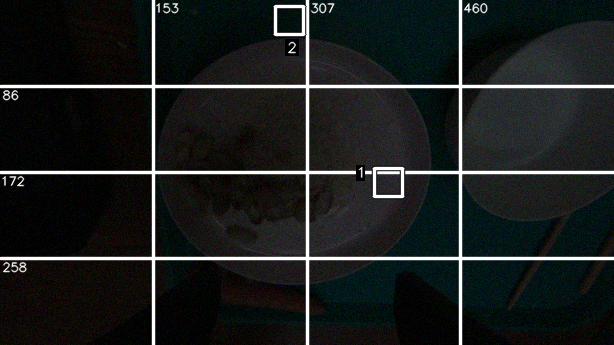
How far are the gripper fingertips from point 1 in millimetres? 158mm
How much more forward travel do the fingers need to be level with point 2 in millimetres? 143mm
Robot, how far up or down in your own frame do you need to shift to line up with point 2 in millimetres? up: 73mm
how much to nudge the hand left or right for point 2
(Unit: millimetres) left: 11mm
